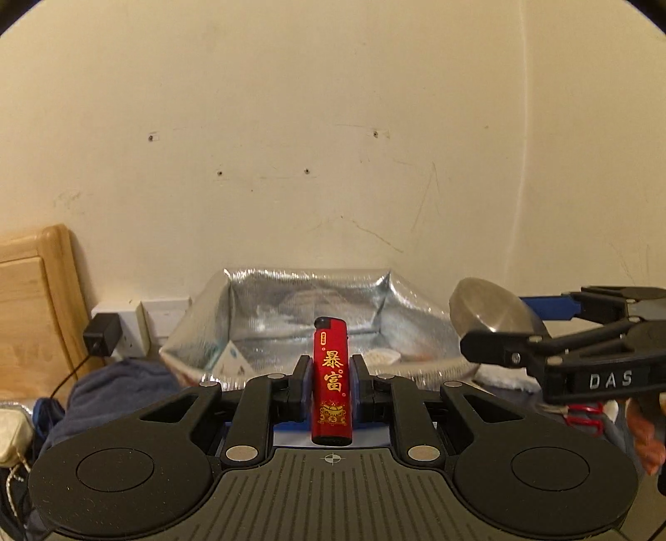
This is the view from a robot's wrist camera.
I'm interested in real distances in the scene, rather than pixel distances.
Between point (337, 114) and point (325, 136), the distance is 3.7 cm.
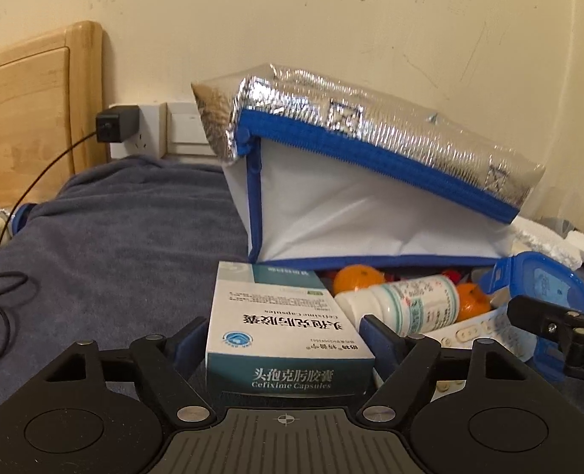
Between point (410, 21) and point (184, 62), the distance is 33.5 cm.
